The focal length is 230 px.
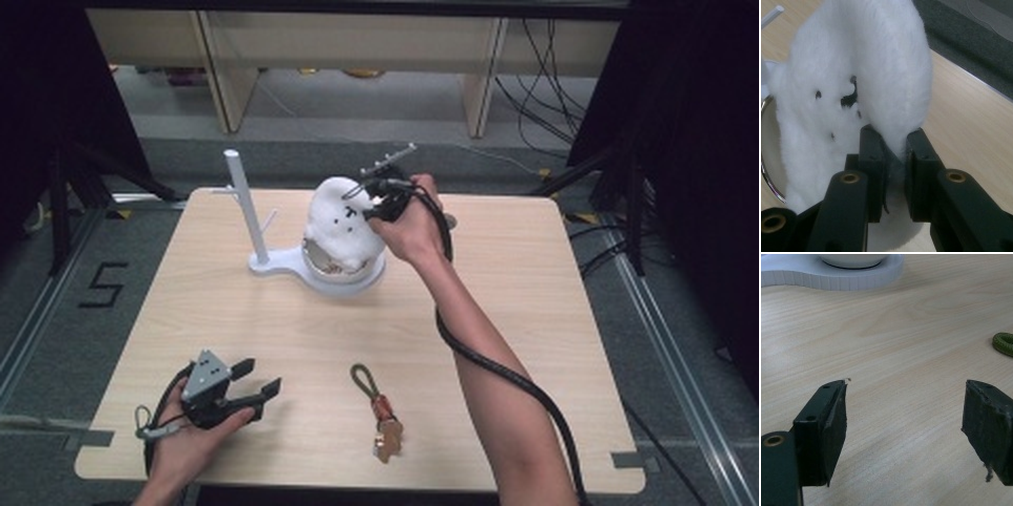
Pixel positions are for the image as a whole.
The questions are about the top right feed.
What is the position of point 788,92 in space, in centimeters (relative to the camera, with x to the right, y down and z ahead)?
(-6.3, -2.1, 14.1)

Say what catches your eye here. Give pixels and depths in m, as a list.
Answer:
- white plush toy (857, 88): 0.094 m

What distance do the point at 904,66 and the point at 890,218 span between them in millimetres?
62

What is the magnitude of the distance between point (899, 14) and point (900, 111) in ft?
0.111

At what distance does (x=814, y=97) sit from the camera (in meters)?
0.118

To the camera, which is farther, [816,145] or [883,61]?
[816,145]

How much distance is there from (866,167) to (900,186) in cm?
2.2

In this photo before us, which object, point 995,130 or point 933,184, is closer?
point 933,184

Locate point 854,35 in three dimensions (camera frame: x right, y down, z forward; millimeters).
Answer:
(-13, -35, 88)

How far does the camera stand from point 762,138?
179mm

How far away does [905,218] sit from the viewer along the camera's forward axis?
97 mm

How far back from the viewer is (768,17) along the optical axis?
0.210 meters

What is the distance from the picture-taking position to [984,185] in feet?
0.886

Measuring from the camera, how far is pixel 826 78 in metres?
0.107

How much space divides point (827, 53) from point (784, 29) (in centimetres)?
28.9

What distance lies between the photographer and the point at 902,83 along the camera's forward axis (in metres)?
0.079

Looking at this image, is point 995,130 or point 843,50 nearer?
point 843,50

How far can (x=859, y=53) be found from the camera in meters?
0.087
